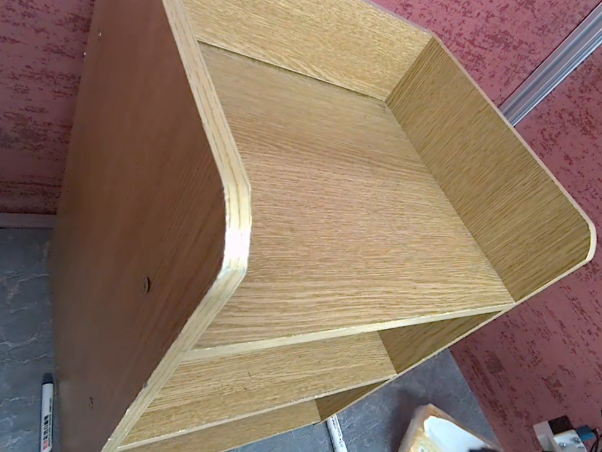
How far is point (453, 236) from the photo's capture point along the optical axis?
37.4 cm

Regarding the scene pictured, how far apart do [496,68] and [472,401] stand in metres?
0.55

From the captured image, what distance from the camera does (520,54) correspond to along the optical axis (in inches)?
27.71

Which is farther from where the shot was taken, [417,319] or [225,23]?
[225,23]

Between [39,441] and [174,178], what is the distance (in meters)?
0.37

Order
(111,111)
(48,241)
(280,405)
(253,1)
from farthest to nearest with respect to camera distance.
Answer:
(48,241), (280,405), (253,1), (111,111)

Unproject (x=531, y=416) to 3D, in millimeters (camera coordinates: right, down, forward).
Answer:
(412, 324, 761)

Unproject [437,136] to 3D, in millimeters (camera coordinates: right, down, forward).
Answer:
(135, -84, 429)

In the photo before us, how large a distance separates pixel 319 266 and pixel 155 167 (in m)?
0.12

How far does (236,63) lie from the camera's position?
349 mm

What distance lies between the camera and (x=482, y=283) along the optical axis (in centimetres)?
35.3

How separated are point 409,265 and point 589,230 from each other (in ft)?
0.46

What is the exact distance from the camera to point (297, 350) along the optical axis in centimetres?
39.7

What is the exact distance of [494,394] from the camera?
81.6 cm

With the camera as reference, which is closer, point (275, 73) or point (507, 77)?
point (275, 73)

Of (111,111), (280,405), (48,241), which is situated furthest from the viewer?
(48,241)

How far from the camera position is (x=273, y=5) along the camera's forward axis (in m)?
0.34

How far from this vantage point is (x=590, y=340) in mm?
701

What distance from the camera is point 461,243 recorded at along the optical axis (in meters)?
0.38

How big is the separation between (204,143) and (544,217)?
0.31 m

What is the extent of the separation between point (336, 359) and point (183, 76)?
327 mm

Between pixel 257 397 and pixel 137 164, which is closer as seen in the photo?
pixel 137 164

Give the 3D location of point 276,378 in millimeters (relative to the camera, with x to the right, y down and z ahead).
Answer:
(-24, 130, 366)
